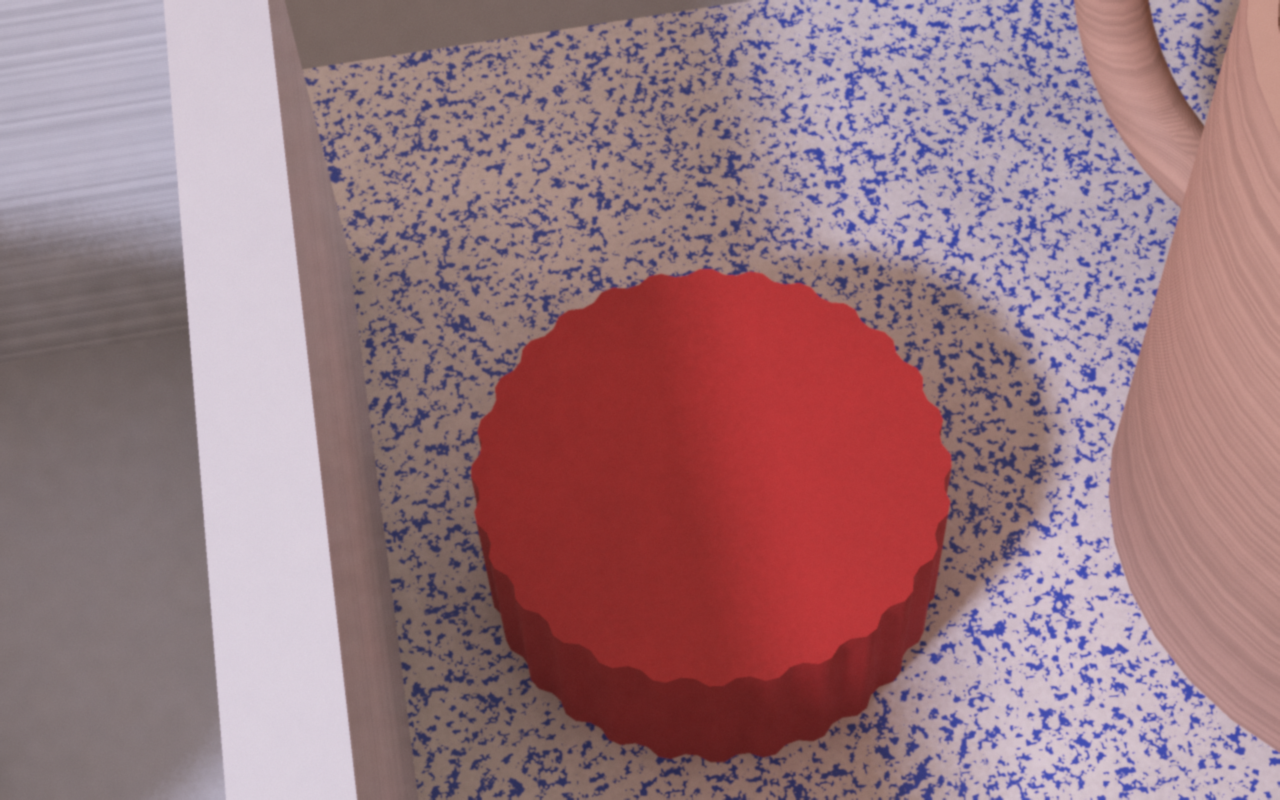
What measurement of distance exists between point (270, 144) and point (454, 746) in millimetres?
86

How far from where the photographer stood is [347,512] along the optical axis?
9.62 inches

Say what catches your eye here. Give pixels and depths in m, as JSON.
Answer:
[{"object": "cap", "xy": [712, 512], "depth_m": 0.274}]

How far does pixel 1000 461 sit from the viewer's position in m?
0.303

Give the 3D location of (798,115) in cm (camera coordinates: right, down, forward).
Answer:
(2.4, -4.3, 33.6)

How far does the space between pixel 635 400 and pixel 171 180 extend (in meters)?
0.067

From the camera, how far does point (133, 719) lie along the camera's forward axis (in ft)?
0.933

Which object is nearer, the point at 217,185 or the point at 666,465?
the point at 217,185

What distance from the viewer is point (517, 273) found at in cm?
32.3

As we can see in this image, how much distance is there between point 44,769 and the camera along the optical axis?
0.923 feet

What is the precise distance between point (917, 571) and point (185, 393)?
0.108 meters

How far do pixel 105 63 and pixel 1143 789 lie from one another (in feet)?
0.512

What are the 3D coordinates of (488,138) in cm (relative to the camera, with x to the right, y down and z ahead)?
(-2.3, -4.0, 33.6)

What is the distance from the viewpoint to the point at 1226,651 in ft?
0.893

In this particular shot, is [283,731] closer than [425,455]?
Yes

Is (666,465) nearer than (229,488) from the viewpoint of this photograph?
No

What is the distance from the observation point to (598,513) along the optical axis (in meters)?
0.274

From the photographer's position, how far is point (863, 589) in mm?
268
